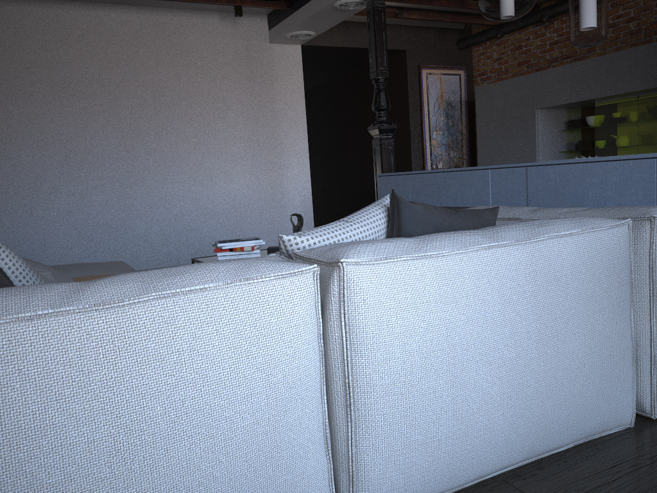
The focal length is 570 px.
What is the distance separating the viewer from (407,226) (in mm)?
1702

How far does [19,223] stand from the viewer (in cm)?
553

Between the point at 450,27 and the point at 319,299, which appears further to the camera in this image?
the point at 450,27

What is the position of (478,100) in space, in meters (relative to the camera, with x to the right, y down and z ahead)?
(1.82, -1.82, 6.91)

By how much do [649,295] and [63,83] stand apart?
5.56 meters

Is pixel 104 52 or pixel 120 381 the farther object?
pixel 104 52

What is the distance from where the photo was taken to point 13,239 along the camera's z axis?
18.1 feet

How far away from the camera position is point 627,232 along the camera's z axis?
1707 millimetres

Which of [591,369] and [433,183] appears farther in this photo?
[433,183]

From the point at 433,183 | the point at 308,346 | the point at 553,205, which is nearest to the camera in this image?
the point at 308,346

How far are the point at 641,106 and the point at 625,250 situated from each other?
4510 mm

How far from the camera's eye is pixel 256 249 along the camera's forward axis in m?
3.31

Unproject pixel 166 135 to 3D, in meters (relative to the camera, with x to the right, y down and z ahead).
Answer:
(-1.74, -1.23, 6.10)

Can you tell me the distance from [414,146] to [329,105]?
2389mm

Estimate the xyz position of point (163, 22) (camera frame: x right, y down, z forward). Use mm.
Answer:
(-1739, -2393, 5989)

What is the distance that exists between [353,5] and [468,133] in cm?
325

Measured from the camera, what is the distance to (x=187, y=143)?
6202mm

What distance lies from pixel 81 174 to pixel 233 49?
215 centimetres

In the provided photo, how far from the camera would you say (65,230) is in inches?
225

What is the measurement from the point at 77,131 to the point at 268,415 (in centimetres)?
534

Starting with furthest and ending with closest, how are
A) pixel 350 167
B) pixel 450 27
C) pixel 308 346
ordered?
pixel 350 167 → pixel 450 27 → pixel 308 346

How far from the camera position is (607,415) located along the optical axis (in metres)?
1.69

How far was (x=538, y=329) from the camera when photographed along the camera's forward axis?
1495mm
